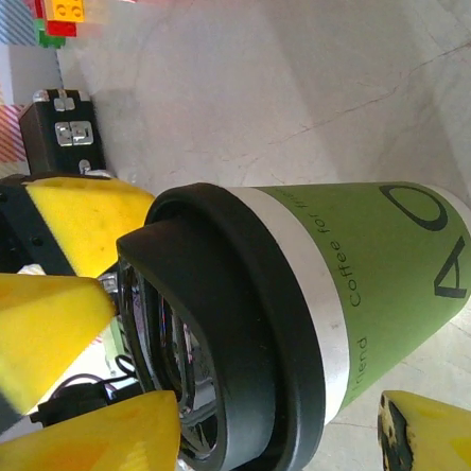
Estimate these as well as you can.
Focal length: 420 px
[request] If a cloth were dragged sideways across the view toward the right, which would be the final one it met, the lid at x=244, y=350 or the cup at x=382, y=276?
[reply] The cup
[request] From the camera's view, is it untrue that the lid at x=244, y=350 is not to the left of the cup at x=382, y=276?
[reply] Yes
